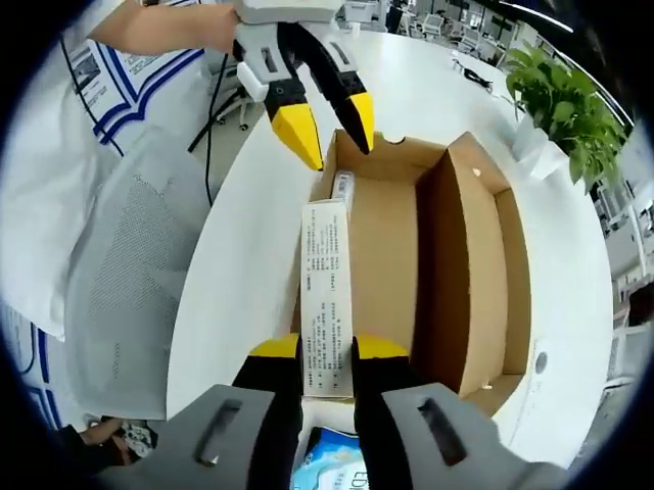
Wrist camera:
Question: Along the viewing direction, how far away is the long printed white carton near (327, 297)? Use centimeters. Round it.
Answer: The camera is 11 cm from the long printed white carton near (327, 297).

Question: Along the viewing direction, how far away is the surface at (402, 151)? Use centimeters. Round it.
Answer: The camera is 26 cm from the surface at (402, 151).

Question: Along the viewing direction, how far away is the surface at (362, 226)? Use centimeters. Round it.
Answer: The camera is 29 cm from the surface at (362, 226).

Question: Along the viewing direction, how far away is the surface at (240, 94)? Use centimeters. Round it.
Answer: The camera is 158 cm from the surface at (240, 94).

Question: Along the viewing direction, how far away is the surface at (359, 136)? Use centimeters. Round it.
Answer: The camera is 15 cm from the surface at (359, 136).

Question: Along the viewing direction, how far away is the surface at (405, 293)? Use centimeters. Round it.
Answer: The camera is 25 cm from the surface at (405, 293).

